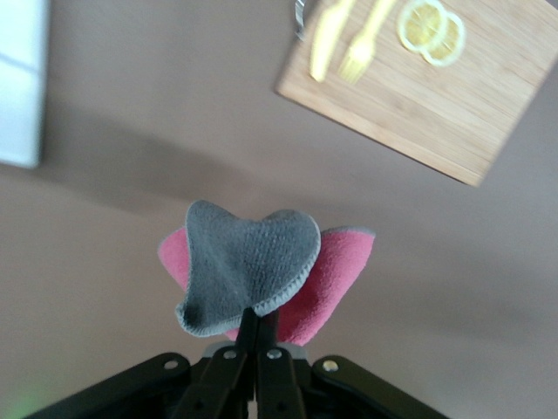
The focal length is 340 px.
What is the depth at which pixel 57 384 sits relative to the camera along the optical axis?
0.514 m

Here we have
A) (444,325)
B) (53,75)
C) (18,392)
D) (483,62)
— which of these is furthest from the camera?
(444,325)

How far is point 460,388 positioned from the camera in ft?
2.256

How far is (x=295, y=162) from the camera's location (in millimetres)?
455

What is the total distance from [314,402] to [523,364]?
0.811 metres

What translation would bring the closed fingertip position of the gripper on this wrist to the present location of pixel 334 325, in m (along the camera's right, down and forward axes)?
(0.099, 0.126, 0.403)

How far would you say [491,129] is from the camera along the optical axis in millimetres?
479

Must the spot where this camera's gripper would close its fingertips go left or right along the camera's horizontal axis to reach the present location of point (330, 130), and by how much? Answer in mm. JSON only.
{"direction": "right", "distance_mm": 74}

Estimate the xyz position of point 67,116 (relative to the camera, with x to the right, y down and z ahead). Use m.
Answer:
(-0.247, -0.111, 0.386)

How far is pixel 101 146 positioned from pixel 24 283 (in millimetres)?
219

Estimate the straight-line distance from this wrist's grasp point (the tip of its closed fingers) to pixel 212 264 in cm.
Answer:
4.4

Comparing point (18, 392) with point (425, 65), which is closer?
point (425, 65)

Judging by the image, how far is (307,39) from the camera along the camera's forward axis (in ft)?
1.293

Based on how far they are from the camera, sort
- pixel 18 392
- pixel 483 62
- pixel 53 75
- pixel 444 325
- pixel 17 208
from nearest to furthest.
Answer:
pixel 53 75 < pixel 17 208 < pixel 483 62 < pixel 18 392 < pixel 444 325

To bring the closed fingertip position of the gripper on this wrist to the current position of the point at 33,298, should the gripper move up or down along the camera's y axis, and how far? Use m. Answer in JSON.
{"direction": "down", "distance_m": 0.055}

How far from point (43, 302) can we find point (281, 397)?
502 mm

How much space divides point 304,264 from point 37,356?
20.91 inches

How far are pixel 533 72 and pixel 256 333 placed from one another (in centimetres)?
53.6

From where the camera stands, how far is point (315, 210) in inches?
19.14

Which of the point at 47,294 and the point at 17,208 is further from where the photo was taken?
the point at 47,294

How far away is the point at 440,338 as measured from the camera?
62.5 cm

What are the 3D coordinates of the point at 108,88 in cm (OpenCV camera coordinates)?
(-19.8, -14.3, 38.4)

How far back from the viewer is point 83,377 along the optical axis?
1.698 feet

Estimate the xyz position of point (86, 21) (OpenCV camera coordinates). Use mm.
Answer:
(-208, -205, 358)

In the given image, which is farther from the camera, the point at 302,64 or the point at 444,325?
the point at 444,325

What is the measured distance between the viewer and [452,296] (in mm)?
591

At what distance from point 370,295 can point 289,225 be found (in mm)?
445
